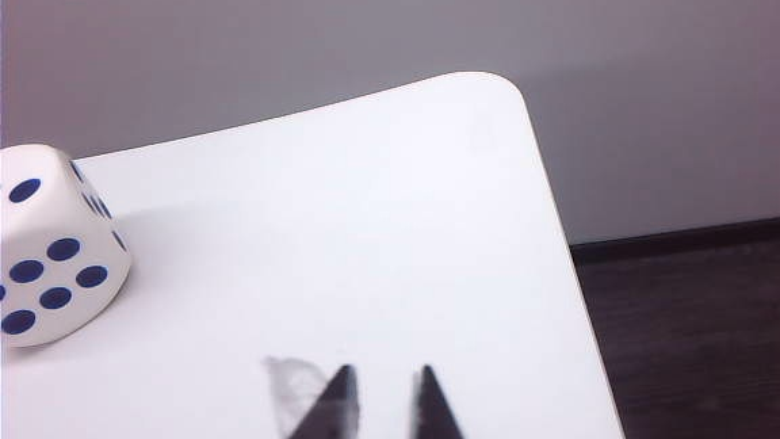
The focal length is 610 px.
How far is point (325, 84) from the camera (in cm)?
87.2
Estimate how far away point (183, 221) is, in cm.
41.0
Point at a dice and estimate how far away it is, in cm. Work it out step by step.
Pixel: (48, 245)
Endpoints: (65, 155), (65, 336)
Size in pixels = 336 - 155 = 181 px
Physical size ≈ 10.2 cm
Distance from the camera = focal length × physical size / size in pixels = 610 × 10.2 / 181 = 34.4 cm
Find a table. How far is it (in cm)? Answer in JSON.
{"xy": [339, 216], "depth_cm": 39.0}
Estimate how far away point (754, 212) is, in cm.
113.3
